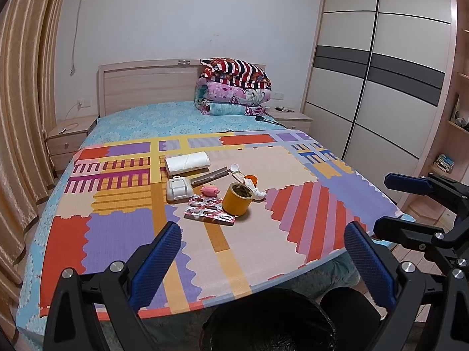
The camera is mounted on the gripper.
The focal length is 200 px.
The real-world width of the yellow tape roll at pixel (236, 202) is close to 4.4 centimetres.
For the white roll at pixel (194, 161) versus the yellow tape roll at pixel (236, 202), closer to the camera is the yellow tape roll.
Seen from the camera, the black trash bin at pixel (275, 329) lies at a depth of 38.5 centimetres.
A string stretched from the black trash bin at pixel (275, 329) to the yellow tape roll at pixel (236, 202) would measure 35.2 centimetres.
